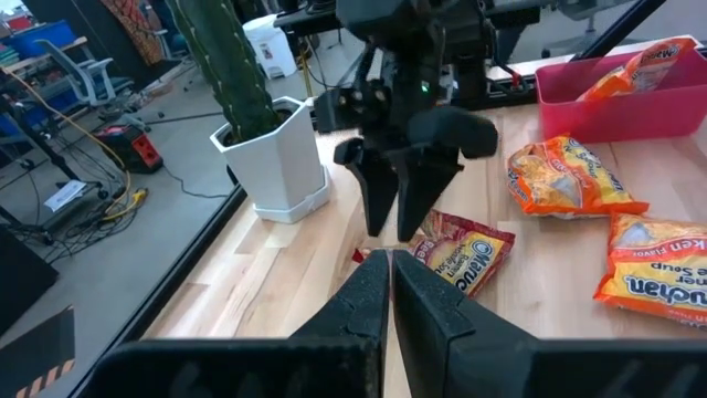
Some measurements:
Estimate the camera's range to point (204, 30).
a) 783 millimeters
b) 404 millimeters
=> b
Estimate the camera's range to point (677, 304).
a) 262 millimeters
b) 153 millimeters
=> a
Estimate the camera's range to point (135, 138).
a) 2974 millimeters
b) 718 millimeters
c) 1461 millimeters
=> a
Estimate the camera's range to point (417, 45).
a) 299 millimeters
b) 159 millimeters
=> a
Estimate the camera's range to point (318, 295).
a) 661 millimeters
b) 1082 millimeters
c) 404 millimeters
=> c
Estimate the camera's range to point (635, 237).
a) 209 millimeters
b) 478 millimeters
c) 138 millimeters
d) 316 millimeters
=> d
